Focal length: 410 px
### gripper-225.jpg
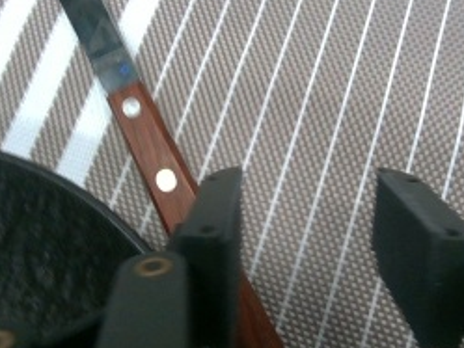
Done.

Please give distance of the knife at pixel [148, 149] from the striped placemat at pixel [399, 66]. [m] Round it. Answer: 0.09 metres.
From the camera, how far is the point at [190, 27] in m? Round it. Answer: 0.15 metres.
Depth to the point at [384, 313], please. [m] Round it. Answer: 0.12 metres.
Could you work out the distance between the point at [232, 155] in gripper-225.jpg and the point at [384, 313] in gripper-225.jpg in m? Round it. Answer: 0.07 metres.
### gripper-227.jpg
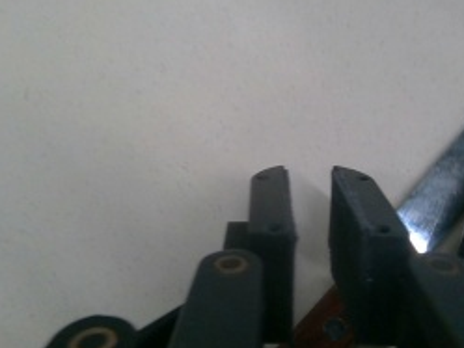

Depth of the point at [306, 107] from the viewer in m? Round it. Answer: 0.13 metres.
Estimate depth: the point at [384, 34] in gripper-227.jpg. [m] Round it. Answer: 0.13 metres.
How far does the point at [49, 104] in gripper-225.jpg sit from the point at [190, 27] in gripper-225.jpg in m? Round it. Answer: 0.06 metres.
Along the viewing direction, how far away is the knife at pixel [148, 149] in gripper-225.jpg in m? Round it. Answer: 0.13 metres.
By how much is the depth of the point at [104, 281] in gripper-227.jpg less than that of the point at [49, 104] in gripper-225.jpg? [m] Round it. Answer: 0.02 metres.
